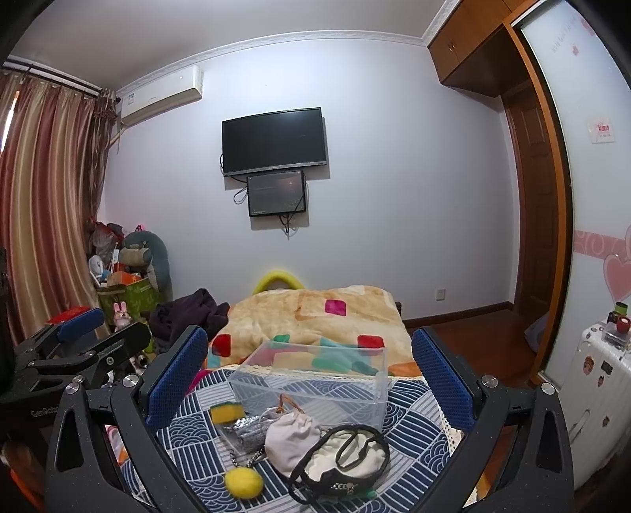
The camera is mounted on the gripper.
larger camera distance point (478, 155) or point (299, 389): point (478, 155)
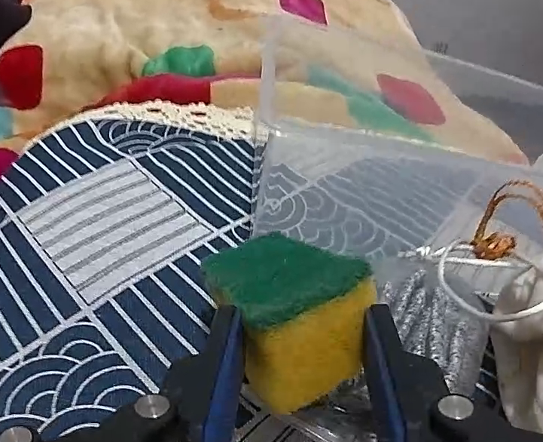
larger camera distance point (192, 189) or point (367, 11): point (367, 11)
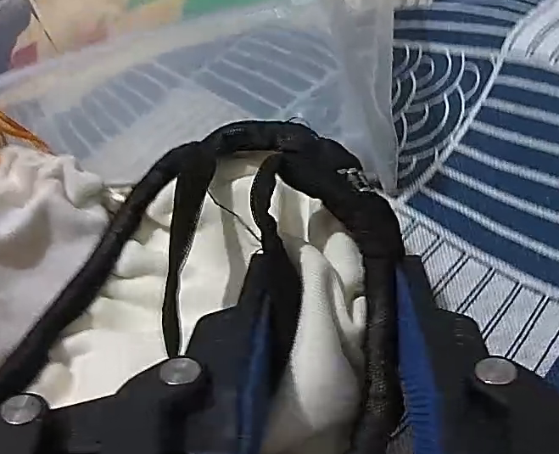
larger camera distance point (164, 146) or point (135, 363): point (164, 146)
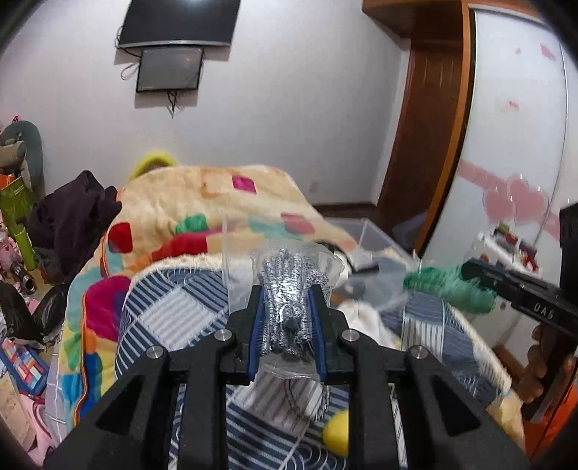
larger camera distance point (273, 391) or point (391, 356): point (273, 391)
